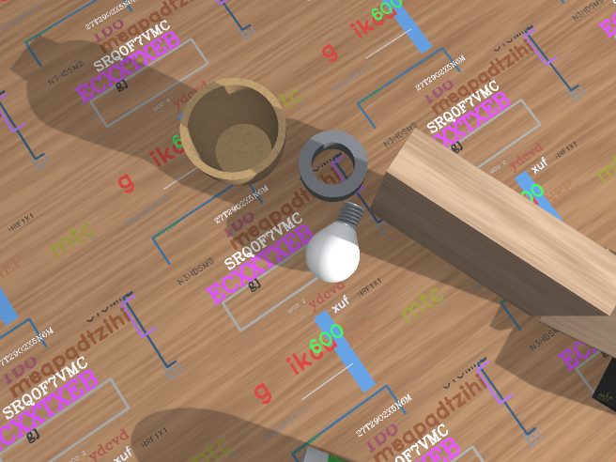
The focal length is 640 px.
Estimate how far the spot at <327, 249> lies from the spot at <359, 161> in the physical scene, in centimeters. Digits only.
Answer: 7
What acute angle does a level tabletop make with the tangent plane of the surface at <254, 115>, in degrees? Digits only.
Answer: 78
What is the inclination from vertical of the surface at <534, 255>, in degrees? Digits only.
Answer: 90
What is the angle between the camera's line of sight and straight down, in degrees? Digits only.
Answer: 8
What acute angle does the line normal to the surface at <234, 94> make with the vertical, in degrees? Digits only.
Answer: 85
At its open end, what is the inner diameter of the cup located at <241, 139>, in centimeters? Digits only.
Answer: 6
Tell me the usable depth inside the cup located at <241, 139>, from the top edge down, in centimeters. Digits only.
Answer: 6
